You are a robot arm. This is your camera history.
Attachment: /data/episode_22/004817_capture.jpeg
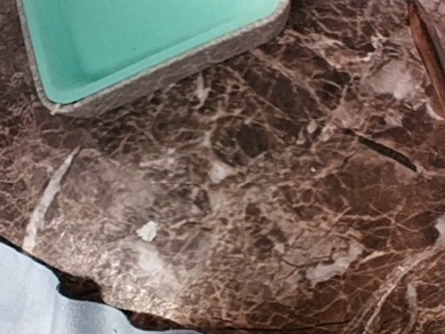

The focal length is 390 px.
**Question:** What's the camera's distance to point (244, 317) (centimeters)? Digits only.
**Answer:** 9.7

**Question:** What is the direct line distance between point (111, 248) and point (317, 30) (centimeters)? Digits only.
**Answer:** 8.1

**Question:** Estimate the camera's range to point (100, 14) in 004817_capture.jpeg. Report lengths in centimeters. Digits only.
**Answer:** 10.4

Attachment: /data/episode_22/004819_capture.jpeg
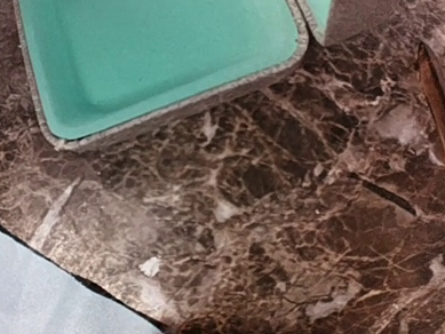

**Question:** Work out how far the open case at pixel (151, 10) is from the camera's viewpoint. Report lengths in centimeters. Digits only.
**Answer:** 10.1

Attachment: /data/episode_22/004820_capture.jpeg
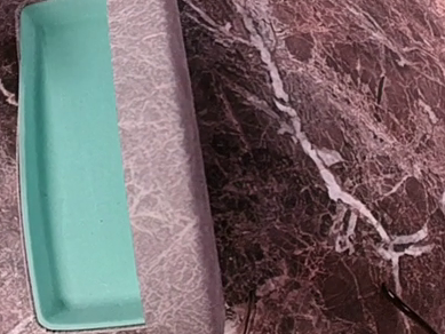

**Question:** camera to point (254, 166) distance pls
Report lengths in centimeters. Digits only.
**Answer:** 18.4

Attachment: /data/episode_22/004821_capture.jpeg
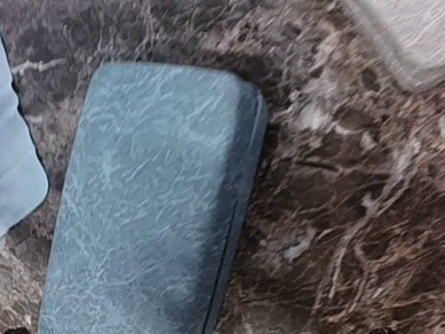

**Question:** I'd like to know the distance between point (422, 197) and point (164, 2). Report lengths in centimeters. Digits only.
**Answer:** 14.7

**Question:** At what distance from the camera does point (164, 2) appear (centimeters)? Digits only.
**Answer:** 18.2

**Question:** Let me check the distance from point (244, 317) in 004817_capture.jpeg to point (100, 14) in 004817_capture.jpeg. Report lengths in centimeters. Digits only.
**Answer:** 9.3

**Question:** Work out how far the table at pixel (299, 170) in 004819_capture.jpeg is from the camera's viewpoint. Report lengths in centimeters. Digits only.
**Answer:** 9.8

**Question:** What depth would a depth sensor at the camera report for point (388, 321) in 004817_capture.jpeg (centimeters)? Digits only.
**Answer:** 9.1

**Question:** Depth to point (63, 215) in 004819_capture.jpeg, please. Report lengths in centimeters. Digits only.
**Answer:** 10.3

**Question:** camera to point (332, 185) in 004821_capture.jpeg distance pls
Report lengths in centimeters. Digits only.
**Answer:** 14.6

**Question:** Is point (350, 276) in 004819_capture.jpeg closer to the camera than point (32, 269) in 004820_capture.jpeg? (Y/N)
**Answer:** Y.

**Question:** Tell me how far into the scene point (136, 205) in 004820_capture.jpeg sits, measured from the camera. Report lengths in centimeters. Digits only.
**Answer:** 9.4

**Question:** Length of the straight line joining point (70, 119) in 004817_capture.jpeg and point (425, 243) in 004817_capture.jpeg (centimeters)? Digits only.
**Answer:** 10.3

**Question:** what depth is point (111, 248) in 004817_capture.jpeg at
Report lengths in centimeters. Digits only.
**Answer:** 10.3

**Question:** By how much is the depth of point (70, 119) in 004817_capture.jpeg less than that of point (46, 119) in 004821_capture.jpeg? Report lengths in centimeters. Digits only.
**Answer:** 9.3

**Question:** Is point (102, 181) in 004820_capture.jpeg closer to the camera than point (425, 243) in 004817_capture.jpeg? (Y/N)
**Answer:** N.

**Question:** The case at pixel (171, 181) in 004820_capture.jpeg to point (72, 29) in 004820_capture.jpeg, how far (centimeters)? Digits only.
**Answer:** 13.3

